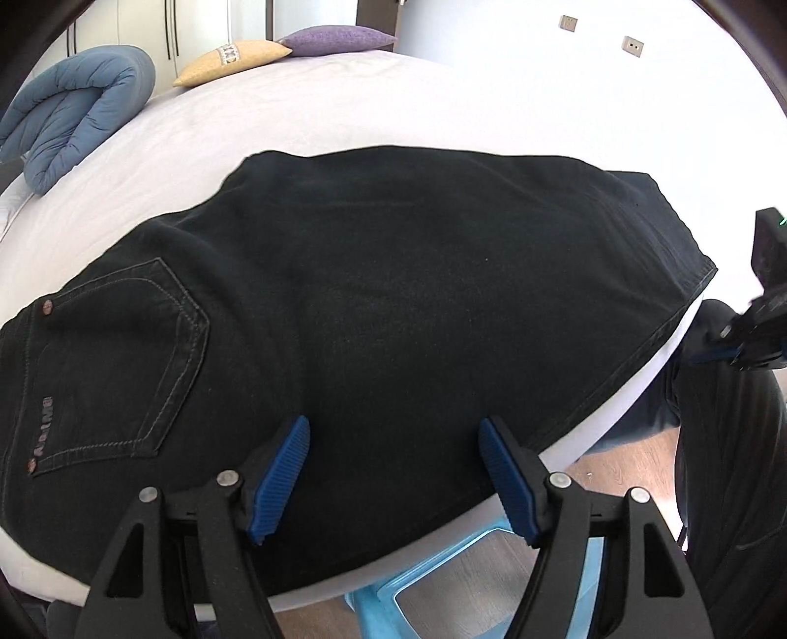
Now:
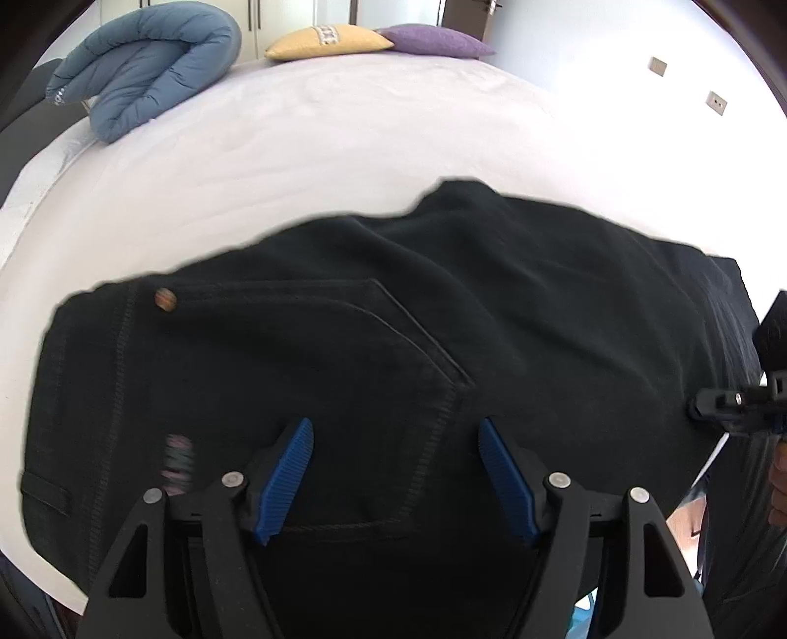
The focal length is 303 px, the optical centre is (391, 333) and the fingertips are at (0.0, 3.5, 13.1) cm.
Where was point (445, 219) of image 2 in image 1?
[225, 197]
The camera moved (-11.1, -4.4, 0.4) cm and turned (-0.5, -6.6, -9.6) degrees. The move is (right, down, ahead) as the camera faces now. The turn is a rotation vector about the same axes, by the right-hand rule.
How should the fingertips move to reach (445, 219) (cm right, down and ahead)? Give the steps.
In image 1: (225, 197)
Lens distortion: too large to triangulate
Estimated depth: about 17.6 cm
Right of the camera: about 3.3 cm
Down from the camera: about -7.1 cm
Offset = (right, down, depth) - fingertips = (3.3, -7.1, 17.6) - (0.0, 3.5, 13.1) = (3.3, -10.6, 4.5) cm
Is that point where the fingertips would close? no
